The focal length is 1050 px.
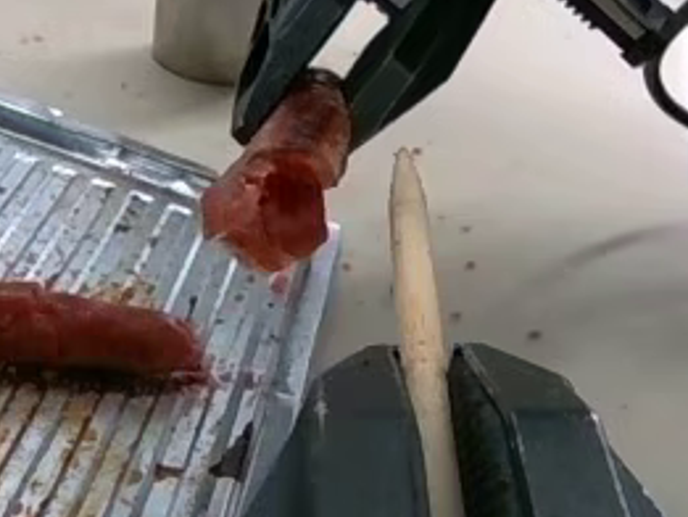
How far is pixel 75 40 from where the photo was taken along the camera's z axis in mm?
441

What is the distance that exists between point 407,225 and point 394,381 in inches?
2.94

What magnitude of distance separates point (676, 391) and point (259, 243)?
204 mm

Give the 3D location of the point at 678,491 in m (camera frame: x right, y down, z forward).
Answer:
(0.092, 0.065, 0.285)

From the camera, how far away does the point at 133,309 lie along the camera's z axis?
0.259 meters

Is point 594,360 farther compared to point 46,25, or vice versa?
point 46,25

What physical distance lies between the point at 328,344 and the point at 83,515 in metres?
0.096

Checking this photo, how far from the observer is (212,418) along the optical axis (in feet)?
0.840

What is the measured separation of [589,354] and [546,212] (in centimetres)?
9.4

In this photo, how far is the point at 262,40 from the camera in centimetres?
21.3

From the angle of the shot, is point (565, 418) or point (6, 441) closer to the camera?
point (565, 418)

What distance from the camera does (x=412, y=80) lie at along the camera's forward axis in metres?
0.216

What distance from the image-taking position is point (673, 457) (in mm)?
299

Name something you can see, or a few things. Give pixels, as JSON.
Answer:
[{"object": "wooden skewer", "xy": [423, 367]}]

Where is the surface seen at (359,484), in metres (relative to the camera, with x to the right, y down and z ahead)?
(0.001, 0.016, 0.071)

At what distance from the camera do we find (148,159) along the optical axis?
1.153 ft

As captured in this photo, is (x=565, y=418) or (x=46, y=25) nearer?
(x=565, y=418)

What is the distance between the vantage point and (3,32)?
0.430 metres
